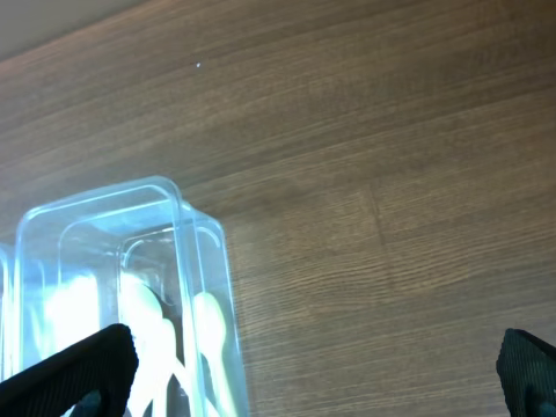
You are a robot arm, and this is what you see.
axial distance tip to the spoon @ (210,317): 190 millimeters.
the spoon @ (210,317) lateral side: Left.
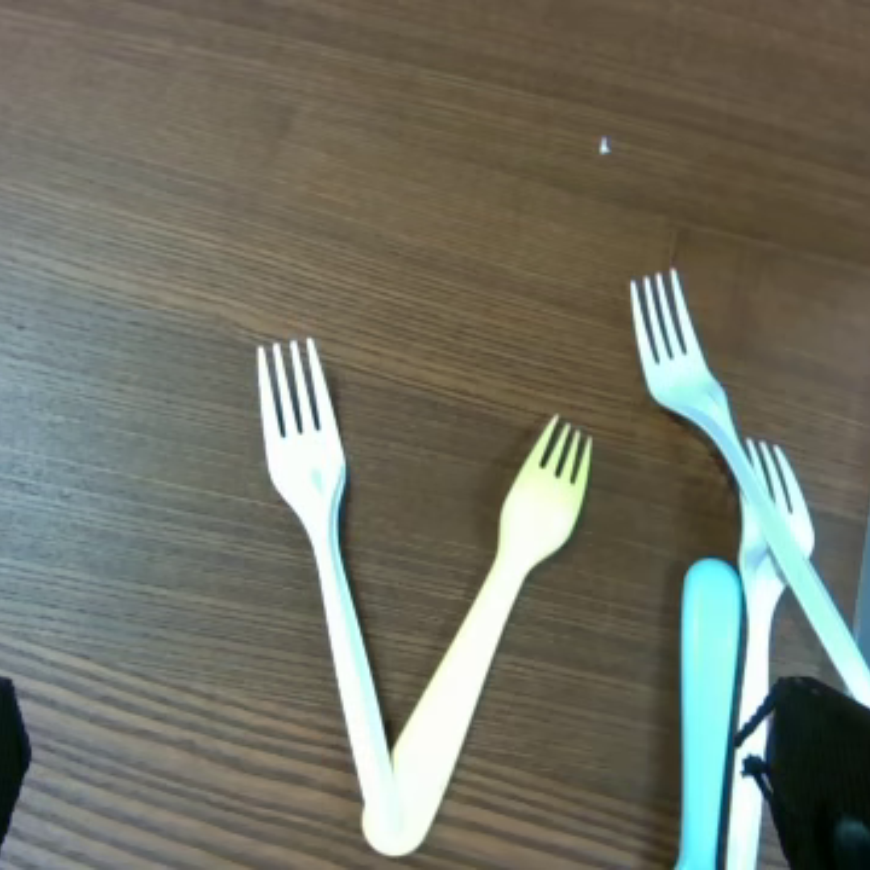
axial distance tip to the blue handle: 156 millimeters.
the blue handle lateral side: Right.
